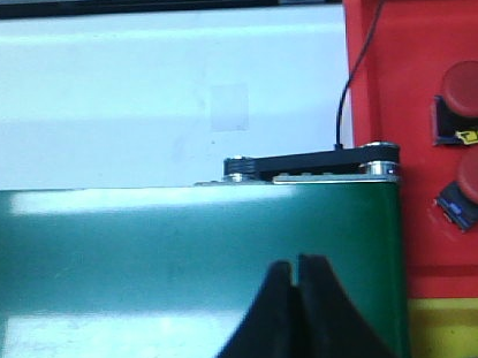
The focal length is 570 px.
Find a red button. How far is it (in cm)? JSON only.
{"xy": [471, 92], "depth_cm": 35.2}
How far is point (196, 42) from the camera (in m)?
0.47
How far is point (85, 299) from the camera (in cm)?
33.7
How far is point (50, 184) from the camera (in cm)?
43.7
